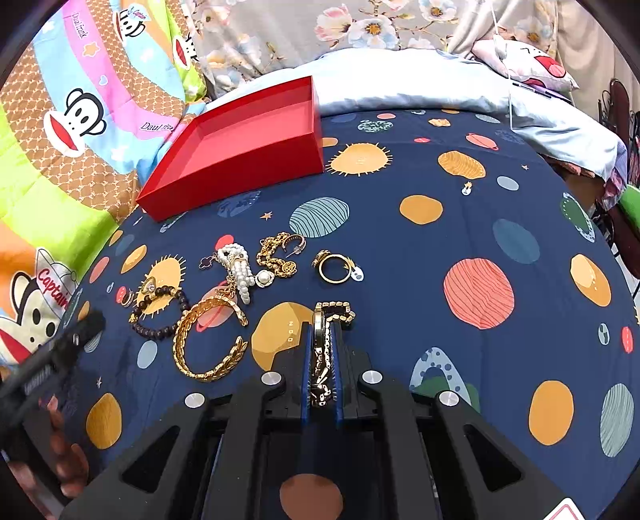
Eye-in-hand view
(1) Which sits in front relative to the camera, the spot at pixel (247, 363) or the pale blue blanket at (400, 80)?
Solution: spot at pixel (247, 363)
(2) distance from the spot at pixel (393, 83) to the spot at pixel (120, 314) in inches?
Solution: 23.6
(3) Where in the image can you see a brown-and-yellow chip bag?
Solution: Not in the image.
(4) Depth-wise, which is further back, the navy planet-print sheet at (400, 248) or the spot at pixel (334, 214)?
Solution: spot at pixel (334, 214)
